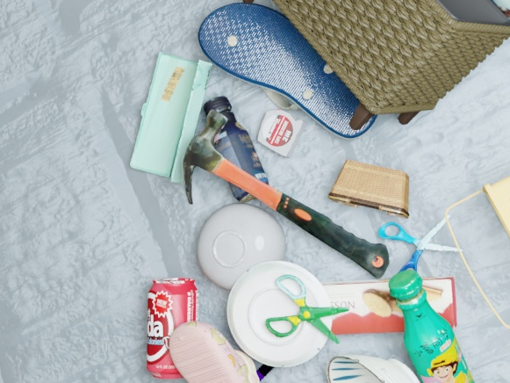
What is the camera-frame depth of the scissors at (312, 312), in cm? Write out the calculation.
Edge pixels: (265, 322), (338, 340)
Real size across the view ≈ 10.5 cm
Apparent size = √((338 - 265)² + (340 - 322)²) = 75 px
Focal length ≈ 810 px
Distance from the camera = focal length · real size / apparent size = 810 · 10.5 / 75 = 113.4 cm
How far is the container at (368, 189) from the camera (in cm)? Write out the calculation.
Edge pixels: (328, 194), (408, 212)
Real size across the view ≈ 11.9 cm
Apparent size = √((408 - 328)² + (212 - 194)²) = 82 px
Distance from the camera = focal length · real size / apparent size = 810 · 11.9 / 82 = 117.5 cm
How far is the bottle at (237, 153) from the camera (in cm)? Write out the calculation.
Edge pixels: (213, 97), (251, 199)
Real size across the view ≈ 16.3 cm
Apparent size = √((251 - 213)² + (199 - 97)²) = 109 px
Distance from the camera = focal length · real size / apparent size = 810 · 16.3 / 109 = 121.1 cm
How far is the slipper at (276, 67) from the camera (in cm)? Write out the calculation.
Edge pixels: (201, 22), (374, 120)
Real size across the view ≈ 29.4 cm
Apparent size = √((374 - 201)² + (120 - 22)²) = 199 px
Distance from the camera = focal length · real size / apparent size = 810 · 29.4 / 199 = 119.7 cm
